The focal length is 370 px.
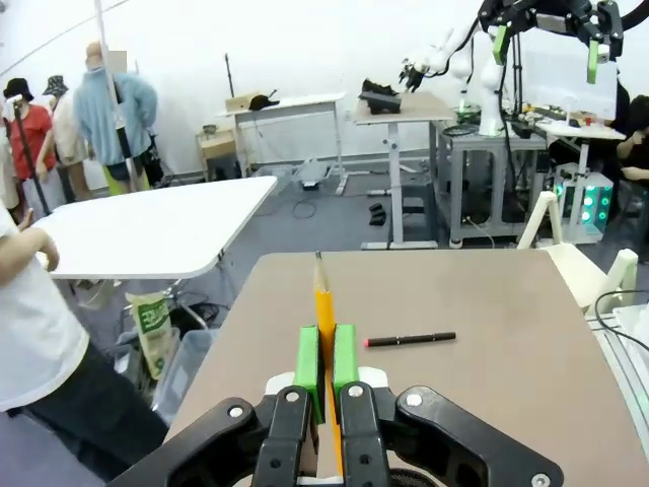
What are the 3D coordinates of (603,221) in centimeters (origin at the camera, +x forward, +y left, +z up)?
(227.7, -214.7, 22.3)

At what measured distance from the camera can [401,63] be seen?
10.917 feet

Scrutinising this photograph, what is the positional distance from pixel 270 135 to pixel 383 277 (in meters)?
3.63

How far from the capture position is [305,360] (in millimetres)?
127

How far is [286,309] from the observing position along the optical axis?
60.9 centimetres

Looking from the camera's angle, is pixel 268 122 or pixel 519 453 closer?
pixel 519 453

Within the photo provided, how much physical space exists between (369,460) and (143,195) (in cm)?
144.2

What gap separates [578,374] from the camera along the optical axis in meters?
0.40

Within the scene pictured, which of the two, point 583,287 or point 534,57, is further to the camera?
point 534,57

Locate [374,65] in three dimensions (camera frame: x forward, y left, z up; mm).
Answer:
(3370, -483, 1860)

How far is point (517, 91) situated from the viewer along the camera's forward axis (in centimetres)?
215.5

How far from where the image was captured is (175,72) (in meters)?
3.56

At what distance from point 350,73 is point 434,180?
151.4 centimetres

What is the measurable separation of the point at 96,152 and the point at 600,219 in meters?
3.74

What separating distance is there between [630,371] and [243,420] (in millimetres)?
760

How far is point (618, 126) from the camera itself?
2035 mm

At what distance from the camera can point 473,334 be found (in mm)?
507

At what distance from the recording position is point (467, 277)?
62.6cm

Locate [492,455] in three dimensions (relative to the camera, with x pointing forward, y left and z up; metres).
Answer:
(0.075, -0.041, -0.051)

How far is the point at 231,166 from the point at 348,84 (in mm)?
1502

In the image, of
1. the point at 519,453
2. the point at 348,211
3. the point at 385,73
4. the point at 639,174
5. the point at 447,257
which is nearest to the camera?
the point at 519,453

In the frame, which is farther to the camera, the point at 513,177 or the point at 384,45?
the point at 384,45

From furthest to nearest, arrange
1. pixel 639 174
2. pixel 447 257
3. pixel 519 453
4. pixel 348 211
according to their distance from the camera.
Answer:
1. pixel 348 211
2. pixel 639 174
3. pixel 447 257
4. pixel 519 453
